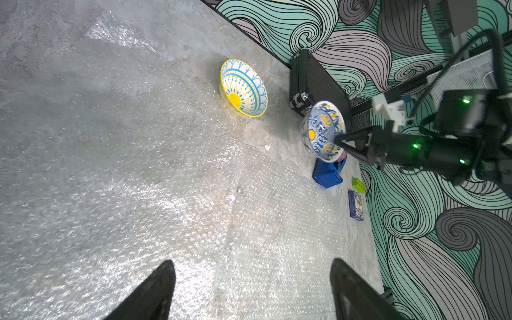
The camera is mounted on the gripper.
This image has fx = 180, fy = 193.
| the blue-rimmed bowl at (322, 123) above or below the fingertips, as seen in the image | above |
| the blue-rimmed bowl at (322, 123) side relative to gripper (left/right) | right |
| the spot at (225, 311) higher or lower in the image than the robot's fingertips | lower |
